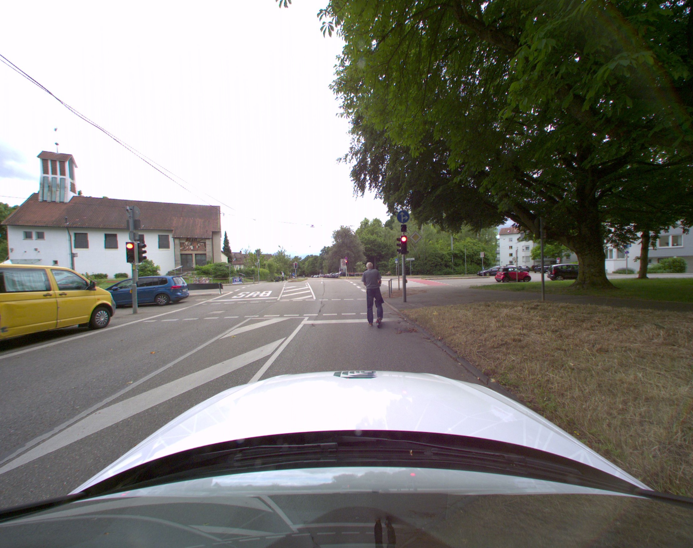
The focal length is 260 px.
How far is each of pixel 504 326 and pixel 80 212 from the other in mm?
56768

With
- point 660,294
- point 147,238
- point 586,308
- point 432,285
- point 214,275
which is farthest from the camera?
point 147,238

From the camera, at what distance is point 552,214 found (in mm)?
15380

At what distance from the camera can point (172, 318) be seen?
373 inches

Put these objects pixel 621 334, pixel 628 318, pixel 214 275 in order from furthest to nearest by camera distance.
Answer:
1. pixel 214 275
2. pixel 628 318
3. pixel 621 334

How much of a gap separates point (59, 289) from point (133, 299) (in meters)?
7.66

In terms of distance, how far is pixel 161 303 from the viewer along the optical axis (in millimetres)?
13772

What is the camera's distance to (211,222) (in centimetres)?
4620

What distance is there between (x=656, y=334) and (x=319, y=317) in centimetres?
759

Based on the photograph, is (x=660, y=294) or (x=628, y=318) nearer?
(x=628, y=318)

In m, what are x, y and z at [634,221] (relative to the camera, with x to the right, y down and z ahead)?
(14.47, -2.55, 13.24)

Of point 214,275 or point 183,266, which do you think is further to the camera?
point 183,266

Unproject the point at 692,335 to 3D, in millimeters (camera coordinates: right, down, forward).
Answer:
(5146, 936, 3911)

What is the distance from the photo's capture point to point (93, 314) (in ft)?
25.6

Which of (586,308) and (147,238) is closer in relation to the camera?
(586,308)

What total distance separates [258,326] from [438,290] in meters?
12.6

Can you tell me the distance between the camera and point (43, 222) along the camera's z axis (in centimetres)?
3584

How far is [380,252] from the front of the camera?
203 feet

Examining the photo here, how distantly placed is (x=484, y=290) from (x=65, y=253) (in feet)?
175

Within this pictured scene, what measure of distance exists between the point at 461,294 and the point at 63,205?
2247 inches

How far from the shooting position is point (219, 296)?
18.3 metres

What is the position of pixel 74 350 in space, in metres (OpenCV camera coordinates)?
(-5.89, 1.64, 5.51)

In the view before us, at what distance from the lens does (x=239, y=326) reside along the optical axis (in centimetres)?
749
